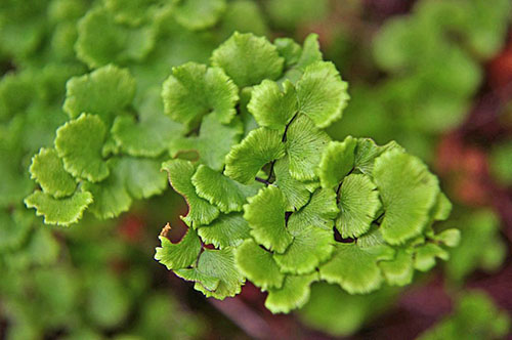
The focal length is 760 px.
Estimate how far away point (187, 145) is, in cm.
15.2
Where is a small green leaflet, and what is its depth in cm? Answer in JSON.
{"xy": [403, 195], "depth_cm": 12.7}
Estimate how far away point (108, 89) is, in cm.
15.6
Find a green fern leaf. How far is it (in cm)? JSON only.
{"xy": [268, 219], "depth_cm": 13.1}
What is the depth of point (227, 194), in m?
0.138
